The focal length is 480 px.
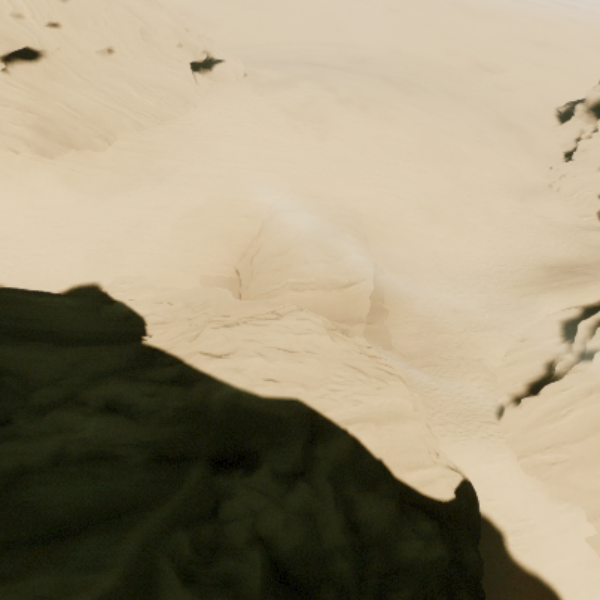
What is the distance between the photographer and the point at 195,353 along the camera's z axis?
603 inches

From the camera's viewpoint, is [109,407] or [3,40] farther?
[3,40]

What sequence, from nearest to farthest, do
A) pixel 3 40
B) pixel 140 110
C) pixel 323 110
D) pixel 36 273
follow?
pixel 36 273 → pixel 3 40 → pixel 140 110 → pixel 323 110

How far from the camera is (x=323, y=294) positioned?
94.3 feet

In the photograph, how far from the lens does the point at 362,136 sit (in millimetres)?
44878

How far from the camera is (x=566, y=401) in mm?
24874

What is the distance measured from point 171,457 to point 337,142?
3578 centimetres

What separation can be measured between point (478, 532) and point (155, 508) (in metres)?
11.5

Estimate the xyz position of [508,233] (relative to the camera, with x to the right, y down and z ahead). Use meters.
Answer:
(19.29, -6.17, 42.44)

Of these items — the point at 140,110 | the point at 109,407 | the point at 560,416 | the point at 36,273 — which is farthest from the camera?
the point at 140,110

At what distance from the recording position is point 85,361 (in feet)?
51.7

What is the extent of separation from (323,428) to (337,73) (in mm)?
55748

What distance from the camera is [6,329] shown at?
57.0 feet

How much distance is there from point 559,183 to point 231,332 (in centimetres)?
4861

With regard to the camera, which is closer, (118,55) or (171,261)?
(171,261)

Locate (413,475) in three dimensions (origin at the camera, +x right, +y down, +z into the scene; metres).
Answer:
(3.57, 5.50, 14.62)

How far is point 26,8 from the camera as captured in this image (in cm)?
3454

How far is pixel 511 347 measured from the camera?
31.1m

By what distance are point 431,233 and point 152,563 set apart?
112ft

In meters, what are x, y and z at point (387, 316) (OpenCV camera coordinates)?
(6.22, 1.15, 32.83)

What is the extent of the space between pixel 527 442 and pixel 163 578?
2141 cm

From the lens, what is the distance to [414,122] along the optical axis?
50768 millimetres
